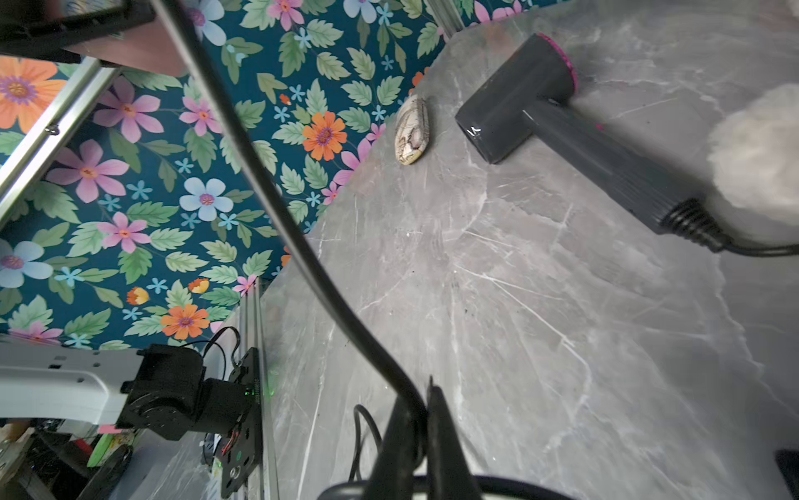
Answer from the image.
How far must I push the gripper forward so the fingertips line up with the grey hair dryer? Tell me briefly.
25.8 cm from the fingertips.

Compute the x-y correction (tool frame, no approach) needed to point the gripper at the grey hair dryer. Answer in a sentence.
I'd say 10.6 cm right and 7.6 cm up.

